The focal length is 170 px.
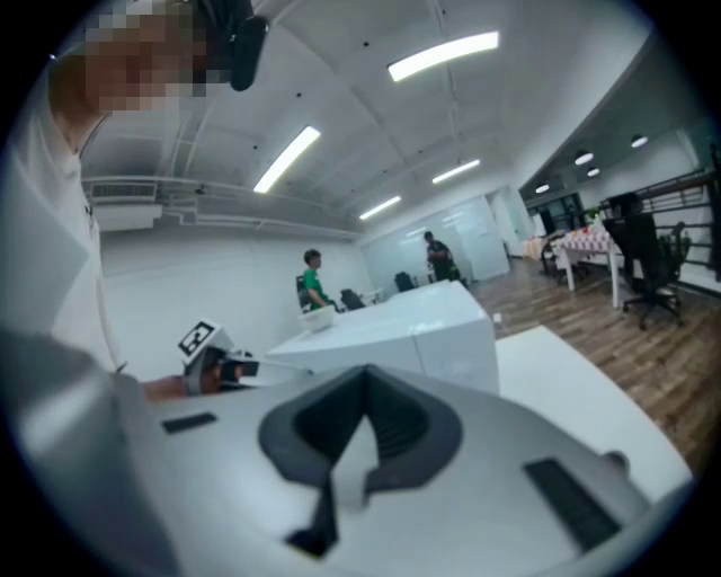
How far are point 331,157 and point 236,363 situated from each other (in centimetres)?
405.0

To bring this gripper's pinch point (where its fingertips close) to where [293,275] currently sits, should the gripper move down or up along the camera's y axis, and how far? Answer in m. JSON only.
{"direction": "up", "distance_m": 0.229}

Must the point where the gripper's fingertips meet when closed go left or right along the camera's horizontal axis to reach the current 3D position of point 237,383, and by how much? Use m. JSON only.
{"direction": "left", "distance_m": 0.142}

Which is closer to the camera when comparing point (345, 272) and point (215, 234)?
point (215, 234)

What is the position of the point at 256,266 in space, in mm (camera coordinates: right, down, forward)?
(-2145, -330, 2986)

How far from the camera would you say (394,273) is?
547.1cm

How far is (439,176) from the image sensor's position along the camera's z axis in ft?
11.69

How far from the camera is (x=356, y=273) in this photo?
5.55 metres

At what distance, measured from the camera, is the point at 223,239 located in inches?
100.22

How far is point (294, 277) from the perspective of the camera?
3653 millimetres

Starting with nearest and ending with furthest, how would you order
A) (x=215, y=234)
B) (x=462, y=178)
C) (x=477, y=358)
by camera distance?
1. (x=477, y=358)
2. (x=215, y=234)
3. (x=462, y=178)

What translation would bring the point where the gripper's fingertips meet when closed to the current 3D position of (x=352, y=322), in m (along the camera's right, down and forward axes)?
(-0.025, 0.042, 0.293)

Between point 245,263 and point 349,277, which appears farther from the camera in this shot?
point 349,277

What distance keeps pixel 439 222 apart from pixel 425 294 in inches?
199.61

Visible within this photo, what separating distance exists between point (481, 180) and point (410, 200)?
7.317 feet

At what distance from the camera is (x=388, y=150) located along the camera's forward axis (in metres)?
3.35

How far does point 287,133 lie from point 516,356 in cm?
351.6

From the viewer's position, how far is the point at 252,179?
2642mm

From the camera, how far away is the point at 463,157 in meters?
3.82

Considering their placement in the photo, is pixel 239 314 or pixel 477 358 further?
pixel 239 314

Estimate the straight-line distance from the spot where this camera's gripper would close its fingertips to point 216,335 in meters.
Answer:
0.20

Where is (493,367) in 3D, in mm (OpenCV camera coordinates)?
(153, 101, 161)

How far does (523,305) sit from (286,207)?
5005mm

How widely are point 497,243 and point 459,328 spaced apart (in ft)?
17.97

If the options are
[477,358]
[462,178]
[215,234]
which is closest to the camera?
[477,358]

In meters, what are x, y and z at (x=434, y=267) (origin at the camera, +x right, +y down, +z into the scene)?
(1.456, -0.332, 3.436)

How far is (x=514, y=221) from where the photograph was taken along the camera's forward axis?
386.3 cm
